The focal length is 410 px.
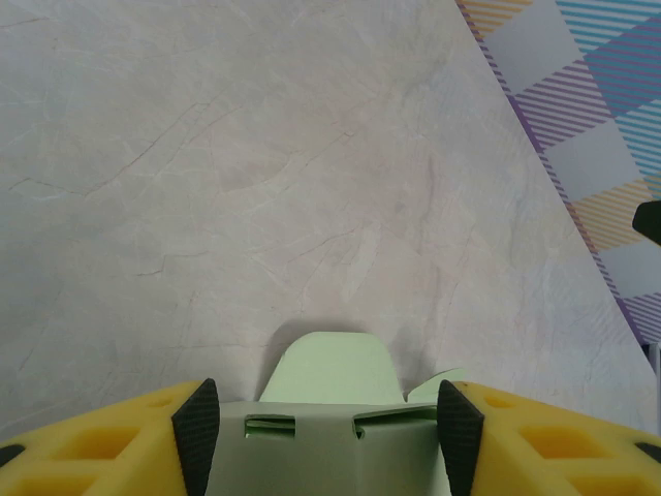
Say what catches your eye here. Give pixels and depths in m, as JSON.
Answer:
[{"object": "folded card", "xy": [331, 445], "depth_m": 0.086}]

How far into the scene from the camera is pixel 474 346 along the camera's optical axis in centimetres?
29.6

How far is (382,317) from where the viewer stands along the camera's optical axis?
24.1cm

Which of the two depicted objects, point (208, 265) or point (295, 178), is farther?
point (295, 178)

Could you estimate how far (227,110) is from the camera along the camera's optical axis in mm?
210

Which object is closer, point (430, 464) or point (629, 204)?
point (430, 464)

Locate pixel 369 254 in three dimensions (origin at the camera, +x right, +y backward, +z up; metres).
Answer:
(0.027, -0.249, -0.003)

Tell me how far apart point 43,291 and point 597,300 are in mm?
570

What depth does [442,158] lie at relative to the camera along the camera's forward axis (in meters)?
0.34

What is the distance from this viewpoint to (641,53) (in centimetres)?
46.5

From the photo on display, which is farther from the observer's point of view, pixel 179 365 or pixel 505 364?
pixel 505 364

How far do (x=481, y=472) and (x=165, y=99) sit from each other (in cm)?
19.1

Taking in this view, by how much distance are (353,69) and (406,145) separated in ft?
0.22

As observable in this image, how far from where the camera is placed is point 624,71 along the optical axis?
0.48 meters

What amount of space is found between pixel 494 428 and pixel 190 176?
163mm

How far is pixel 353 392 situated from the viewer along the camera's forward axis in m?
0.21

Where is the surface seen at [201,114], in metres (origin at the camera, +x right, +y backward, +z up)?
(-0.061, -0.199, 0.067)

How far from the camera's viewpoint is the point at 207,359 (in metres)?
0.17
